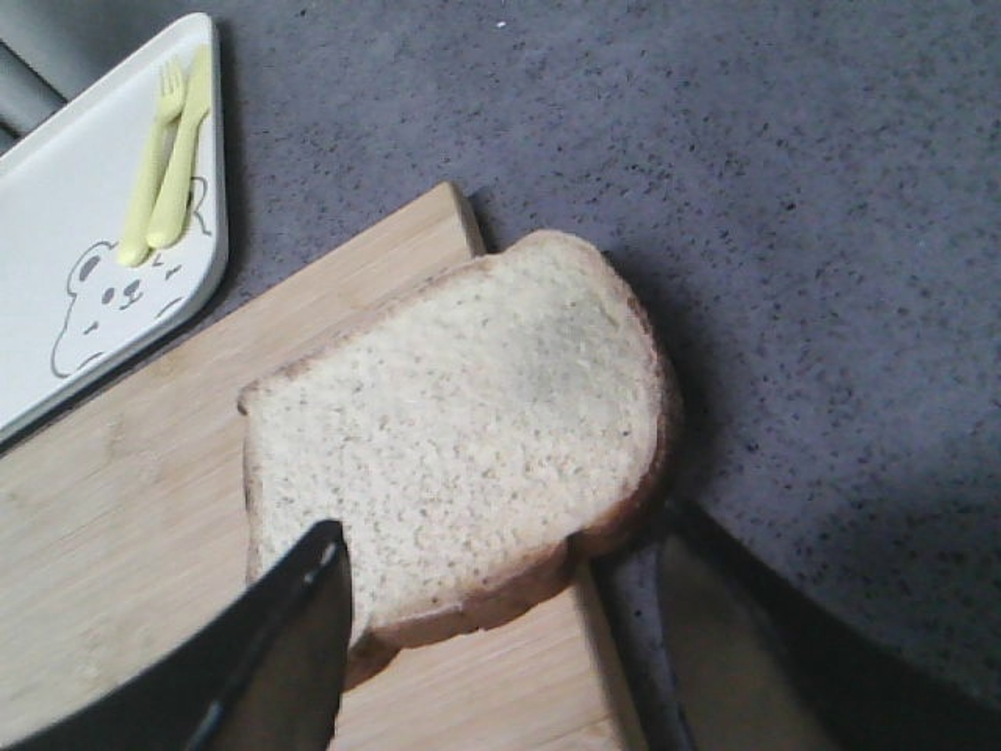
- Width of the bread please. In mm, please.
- Approximately 136 mm
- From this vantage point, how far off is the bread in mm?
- Approximately 213 mm
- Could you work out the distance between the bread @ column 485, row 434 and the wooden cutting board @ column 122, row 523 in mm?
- Approximately 170 mm
